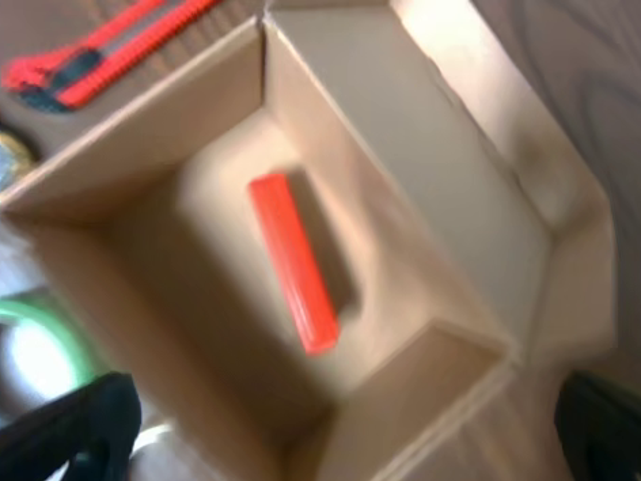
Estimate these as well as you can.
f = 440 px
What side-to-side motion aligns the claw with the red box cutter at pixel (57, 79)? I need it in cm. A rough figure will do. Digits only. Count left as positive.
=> 18
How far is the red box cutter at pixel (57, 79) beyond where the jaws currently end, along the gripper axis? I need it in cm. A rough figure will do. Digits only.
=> 21
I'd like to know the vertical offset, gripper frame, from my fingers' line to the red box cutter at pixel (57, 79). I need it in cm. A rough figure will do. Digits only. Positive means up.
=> 5
